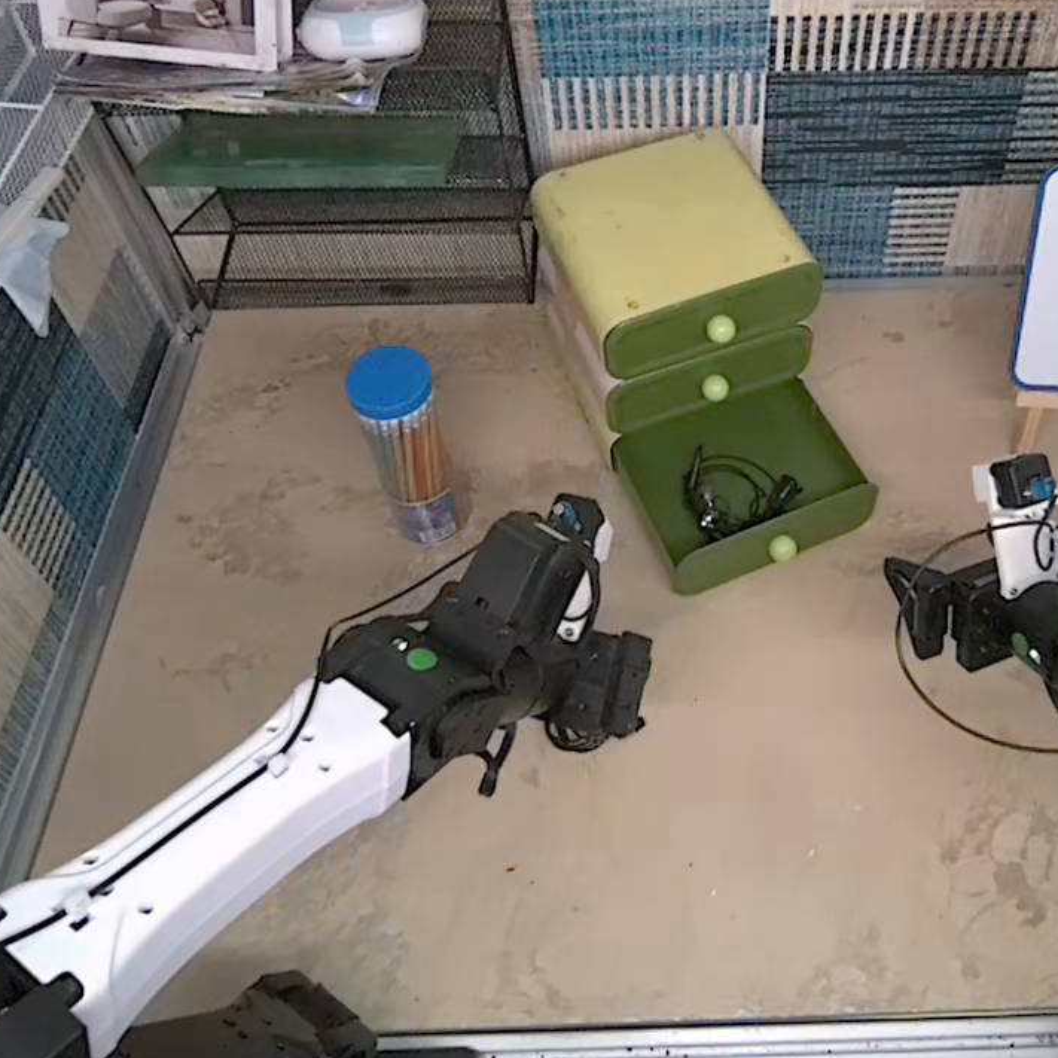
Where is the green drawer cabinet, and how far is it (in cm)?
(685, 298), 91.9 cm
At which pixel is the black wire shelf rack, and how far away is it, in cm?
(418, 197), 117.5 cm
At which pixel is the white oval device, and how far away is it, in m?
(354, 21), 0.888 m
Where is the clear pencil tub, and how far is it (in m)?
(390, 387), 0.889 m
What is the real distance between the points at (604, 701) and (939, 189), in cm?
69.2
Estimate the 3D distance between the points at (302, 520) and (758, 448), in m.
0.432
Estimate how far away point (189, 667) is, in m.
0.957
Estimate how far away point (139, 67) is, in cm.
84.5
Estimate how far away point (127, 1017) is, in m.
0.438
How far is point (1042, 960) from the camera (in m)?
0.814
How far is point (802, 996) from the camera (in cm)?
79.8
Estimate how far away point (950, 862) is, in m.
0.854
